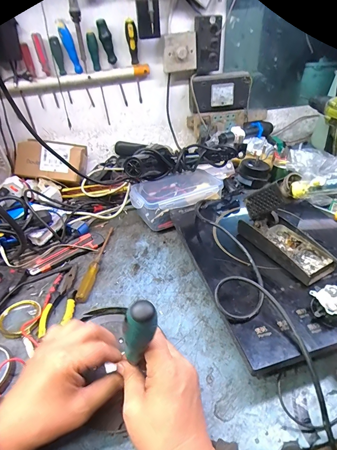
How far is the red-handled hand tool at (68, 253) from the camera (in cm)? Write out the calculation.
Edges: (27, 269), (102, 236)
Real size across the line of sight ≈ 17.6 cm
Apparent size = √((102 − 27)² + (269 − 236)²) = 82 px
Focal length ≈ 280 px
Distance = focal length × real size / apparent size = 280 × 17.6 / 82 = 60.1 cm
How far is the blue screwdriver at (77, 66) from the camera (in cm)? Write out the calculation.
Edges: (59, 20), (94, 107)
Real size across the line of sight ≈ 24.7 cm
Apparent size = √((94 − 59)² + (107 − 20)²) = 94 px
Distance = focal length × real size / apparent size = 280 × 24.7 / 94 = 73.6 cm
